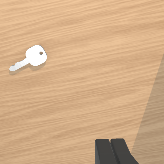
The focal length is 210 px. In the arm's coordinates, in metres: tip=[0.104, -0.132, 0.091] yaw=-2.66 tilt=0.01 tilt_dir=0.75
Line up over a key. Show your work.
Key: pixel (31, 57)
Spot straight below the gripper: (86, 73)
Offset right in the picture ≈ -0.063 m
Offset up in the picture ≈ 0.022 m
Picture right, in the arm's axes = (cos(yaw), sin(yaw)) = (cos(-2.66), sin(-2.66)) = (-0.886, -0.463)
Picture up, in the arm's axes = (-sin(yaw), cos(yaw)) = (0.463, -0.886)
Move = offset right · picture right + offset up · picture up = -0.063 · (-0.886, -0.463) + 0.022 · (0.463, -0.886) = (0.066, 0.010) m
Target = tip + move = (0.104, -0.132) + (0.066, 0.010) = (0.170, -0.122) m
Distance to move = √(0.066² + 0.010²) = 0.067 m
Lined up to begin with (within 0.02 m)? 0.067 ≥ 0.02, so no
